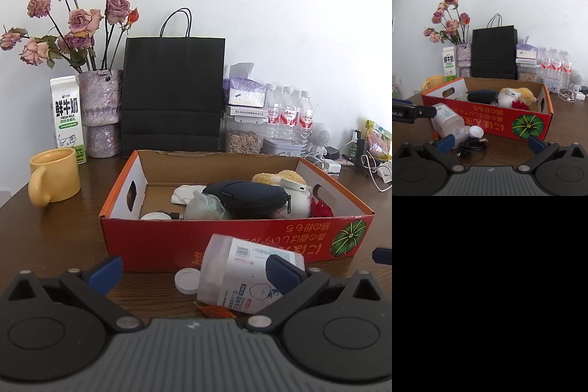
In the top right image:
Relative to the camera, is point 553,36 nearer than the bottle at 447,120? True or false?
False.
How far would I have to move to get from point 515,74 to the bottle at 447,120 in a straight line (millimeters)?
481 millimeters
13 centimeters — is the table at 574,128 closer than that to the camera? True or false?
False.
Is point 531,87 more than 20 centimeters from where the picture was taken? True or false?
True.
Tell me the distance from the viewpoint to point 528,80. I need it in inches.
The camera is 21.0 inches from point 528,80.
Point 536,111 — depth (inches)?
That's 12.4 inches.
